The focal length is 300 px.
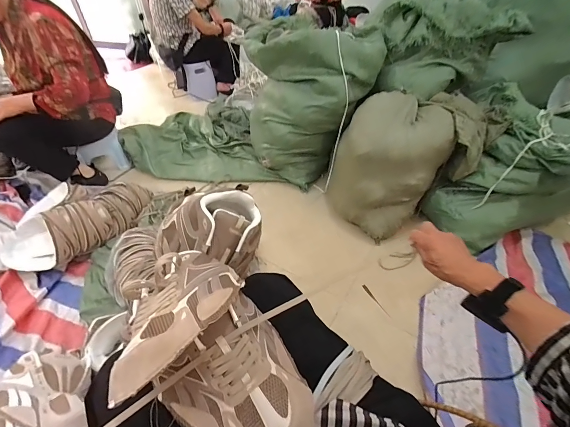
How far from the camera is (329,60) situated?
1.131 metres

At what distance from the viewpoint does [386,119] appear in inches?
41.19

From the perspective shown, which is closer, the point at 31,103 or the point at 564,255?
the point at 564,255

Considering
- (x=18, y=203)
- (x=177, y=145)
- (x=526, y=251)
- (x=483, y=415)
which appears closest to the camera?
(x=483, y=415)

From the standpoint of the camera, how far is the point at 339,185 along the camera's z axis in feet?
4.013

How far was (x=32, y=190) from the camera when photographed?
1447 millimetres

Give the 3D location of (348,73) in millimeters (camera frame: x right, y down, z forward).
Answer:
(243, -533, 1147)

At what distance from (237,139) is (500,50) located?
138.2 cm

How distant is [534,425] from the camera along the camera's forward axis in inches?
25.96

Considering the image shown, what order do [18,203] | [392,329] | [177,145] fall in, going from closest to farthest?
1. [392,329]
2. [18,203]
3. [177,145]

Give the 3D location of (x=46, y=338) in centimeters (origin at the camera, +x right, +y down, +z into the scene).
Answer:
(-74.8, 39.2, 93.5)

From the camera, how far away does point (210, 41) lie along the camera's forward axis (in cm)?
219.9

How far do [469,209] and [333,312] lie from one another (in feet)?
2.021

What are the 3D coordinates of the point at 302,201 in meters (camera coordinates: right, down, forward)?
(0.074, -0.049, 1.280)

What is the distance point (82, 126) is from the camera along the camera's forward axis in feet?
4.580

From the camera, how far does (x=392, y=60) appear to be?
1.309 metres

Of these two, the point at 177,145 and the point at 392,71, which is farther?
the point at 177,145

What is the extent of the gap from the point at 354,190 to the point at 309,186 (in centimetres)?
33.9

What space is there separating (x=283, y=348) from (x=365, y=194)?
0.805m

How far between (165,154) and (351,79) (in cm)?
106.8

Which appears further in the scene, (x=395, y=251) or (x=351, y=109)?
(x=351, y=109)

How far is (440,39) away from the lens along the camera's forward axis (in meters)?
1.205

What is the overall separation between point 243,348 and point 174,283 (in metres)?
0.125
